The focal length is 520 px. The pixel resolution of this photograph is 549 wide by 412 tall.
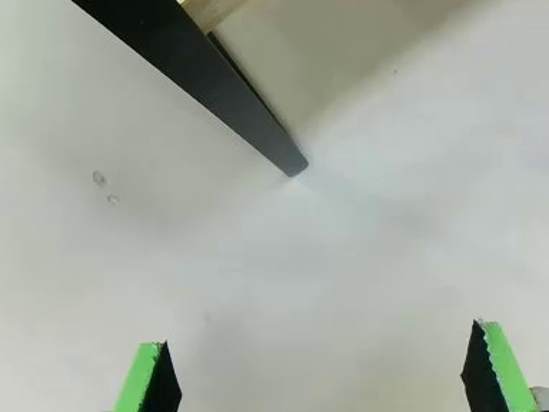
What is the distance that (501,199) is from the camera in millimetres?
223

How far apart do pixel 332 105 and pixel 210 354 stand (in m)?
0.131

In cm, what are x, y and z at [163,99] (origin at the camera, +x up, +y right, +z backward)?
(5.4, -5.6, -25.5)

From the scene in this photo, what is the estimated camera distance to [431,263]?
0.742 feet

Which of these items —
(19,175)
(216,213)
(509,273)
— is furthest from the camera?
(19,175)

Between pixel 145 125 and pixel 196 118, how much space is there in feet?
0.091

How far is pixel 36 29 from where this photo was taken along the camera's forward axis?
275 mm

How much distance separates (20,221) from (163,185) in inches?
3.49

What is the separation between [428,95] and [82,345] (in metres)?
0.214

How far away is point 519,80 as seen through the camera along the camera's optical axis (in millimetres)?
226

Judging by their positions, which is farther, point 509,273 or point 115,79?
point 115,79

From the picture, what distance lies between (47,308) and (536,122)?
0.871 feet

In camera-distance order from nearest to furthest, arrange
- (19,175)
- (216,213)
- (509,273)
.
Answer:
(509,273) → (216,213) → (19,175)

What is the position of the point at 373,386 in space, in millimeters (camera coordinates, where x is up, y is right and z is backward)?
(-83, 46, -226)

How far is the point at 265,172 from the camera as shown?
0.797 feet

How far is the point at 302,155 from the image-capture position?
23.9cm

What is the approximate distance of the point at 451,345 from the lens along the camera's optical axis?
0.221 m

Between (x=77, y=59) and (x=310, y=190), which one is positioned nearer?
(x=310, y=190)

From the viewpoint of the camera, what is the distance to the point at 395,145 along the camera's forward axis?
0.767ft

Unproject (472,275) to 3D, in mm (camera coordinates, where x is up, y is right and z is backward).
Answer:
(-31, 90, -222)

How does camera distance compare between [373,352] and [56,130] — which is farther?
[56,130]

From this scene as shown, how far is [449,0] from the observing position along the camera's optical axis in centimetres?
23.5

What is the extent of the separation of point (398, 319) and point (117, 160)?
0.518 feet
